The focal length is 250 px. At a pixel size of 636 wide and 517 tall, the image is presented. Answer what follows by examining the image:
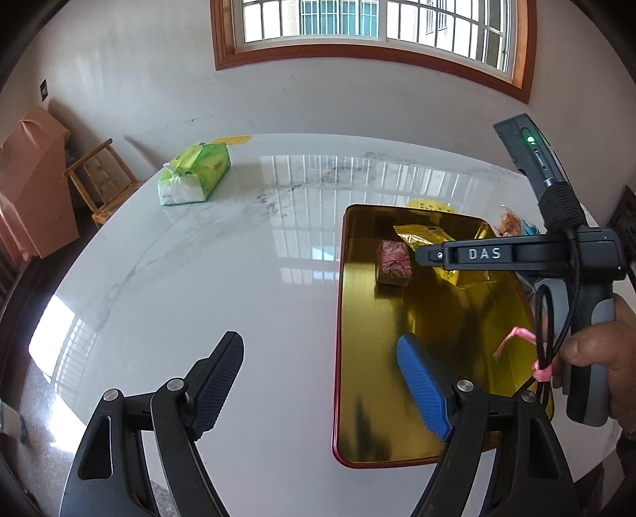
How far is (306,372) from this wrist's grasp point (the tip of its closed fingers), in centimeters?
7.6

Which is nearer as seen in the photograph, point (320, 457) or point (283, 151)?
point (320, 457)

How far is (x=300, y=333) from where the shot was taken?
0.211 metres

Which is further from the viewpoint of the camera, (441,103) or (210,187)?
(441,103)

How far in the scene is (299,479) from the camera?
0.420ft

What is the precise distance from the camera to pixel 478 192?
1.245 ft

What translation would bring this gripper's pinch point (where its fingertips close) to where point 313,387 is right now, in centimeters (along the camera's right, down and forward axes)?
(-0.3, 5.9, 4.8)

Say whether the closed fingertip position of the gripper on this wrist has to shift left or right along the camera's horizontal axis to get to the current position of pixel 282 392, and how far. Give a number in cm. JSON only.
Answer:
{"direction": "left", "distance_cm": 2.8}

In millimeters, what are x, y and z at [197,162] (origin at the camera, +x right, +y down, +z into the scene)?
(-199, -175, 340)

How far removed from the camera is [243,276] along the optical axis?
255 mm

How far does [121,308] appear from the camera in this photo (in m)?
0.223

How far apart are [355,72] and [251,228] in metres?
0.948

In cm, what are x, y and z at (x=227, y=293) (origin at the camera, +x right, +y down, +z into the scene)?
(-9.4, 2.5, 24.0)

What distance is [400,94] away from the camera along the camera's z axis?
2.713 ft

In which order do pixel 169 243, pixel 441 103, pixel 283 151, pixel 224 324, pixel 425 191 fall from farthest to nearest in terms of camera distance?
pixel 441 103 > pixel 283 151 > pixel 425 191 > pixel 169 243 > pixel 224 324

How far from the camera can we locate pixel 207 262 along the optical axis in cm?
26.9

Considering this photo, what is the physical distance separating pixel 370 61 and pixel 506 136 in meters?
1.019

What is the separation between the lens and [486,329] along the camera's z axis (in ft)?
0.659

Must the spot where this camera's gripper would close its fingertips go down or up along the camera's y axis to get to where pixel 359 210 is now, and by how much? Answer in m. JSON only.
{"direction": "up", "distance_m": 0.097}

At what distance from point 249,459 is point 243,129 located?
1.263m

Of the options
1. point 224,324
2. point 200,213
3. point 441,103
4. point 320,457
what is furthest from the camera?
point 441,103

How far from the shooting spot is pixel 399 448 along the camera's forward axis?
13.9 cm

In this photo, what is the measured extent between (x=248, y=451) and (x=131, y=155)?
1.771 metres

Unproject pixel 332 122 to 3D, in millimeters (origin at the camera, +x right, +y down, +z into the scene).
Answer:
(65, -669, 977)

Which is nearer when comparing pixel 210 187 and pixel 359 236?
pixel 359 236

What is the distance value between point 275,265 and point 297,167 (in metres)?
0.241

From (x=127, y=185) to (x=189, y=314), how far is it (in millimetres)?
1515
